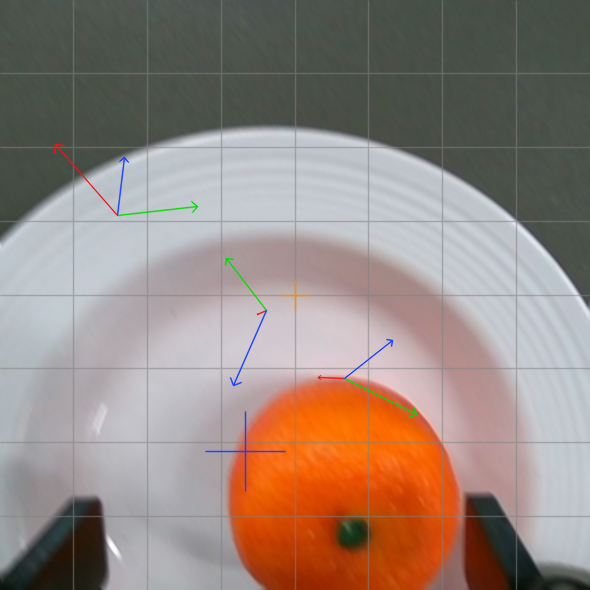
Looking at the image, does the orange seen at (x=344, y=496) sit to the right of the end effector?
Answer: yes
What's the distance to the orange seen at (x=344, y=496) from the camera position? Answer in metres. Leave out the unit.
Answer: 0.147
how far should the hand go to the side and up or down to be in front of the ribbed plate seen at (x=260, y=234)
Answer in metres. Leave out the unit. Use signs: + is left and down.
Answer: [0.010, -0.081]
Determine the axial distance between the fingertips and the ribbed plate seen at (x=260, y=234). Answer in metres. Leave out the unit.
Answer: 0.031
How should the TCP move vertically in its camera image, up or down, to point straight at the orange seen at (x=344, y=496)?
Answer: up
